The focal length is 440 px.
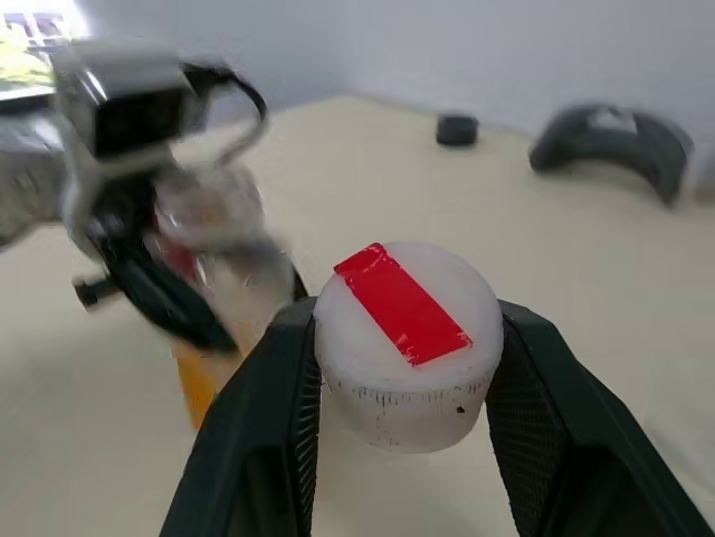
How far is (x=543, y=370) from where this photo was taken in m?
0.066

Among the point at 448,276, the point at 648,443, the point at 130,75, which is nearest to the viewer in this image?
the point at 648,443

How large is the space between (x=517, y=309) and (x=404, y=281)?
0.022 meters

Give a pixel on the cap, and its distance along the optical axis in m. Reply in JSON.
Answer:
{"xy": [404, 341], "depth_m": 0.074}

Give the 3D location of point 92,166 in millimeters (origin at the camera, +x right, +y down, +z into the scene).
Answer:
(-115, -45, 196)

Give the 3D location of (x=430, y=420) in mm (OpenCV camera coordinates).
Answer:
(13, 25, 73)

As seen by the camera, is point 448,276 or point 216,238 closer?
point 448,276

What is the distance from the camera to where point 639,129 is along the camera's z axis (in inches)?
19.46

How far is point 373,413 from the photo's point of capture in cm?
7.4

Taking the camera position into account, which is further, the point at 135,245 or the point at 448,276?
the point at 135,245

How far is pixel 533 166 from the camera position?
1.868 feet

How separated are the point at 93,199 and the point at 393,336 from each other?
0.613 feet

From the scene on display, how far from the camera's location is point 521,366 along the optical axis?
0.230ft

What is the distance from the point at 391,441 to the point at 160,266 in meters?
0.145

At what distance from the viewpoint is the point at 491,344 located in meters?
0.073

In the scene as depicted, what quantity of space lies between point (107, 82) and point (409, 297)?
6.41 inches

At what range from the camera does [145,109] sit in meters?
0.188

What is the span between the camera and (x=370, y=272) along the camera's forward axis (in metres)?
0.085
